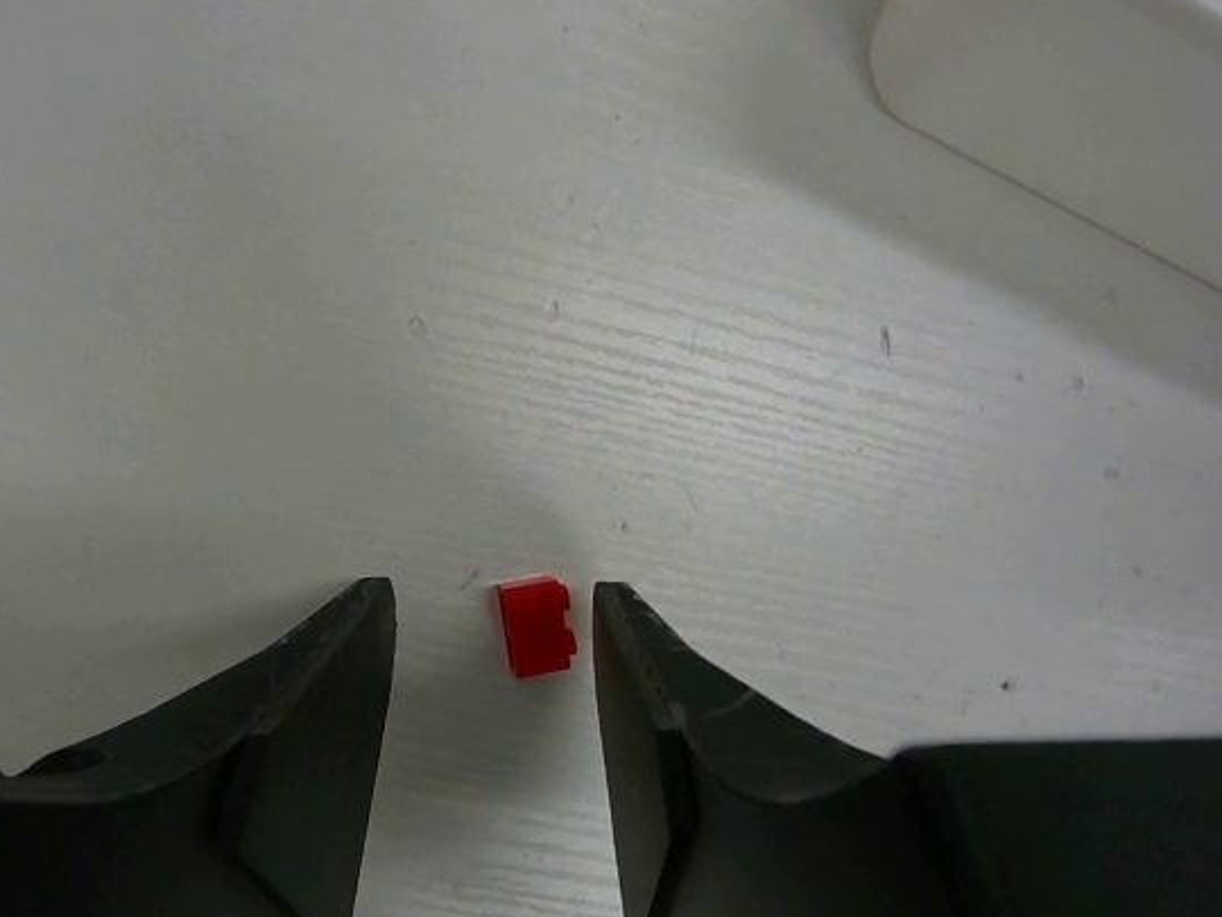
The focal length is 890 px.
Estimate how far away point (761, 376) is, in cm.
16.6
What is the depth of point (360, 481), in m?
0.153
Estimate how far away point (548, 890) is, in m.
0.160
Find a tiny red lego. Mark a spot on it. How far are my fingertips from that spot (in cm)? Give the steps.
Where the fingertips would meet: at (504, 601), depth ≈ 14.9 cm
Tiny red lego: at (541, 644), depth ≈ 15.5 cm
Forward = object depth − fingertip depth = 15.5 − 14.9 = 0.6 cm
Right of the fingertips ≈ 0.6 cm
Down from the fingertips ≈ 0.8 cm
Total distance = √(forward² + right² + down²) = √(0.6² + 0.6² + 0.8²) = 1.2 cm
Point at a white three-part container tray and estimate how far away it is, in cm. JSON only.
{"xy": [1089, 71], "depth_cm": 13.3}
